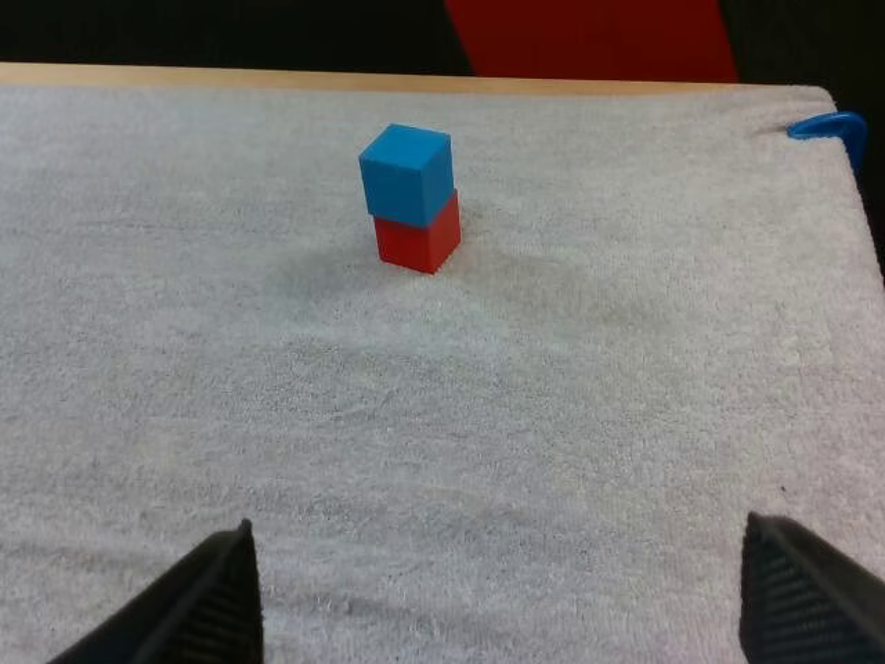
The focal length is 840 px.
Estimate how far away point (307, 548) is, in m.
0.380
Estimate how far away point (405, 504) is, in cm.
39.4
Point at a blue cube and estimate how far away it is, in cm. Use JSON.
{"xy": [407, 162], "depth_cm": 46.7}
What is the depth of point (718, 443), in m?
0.410
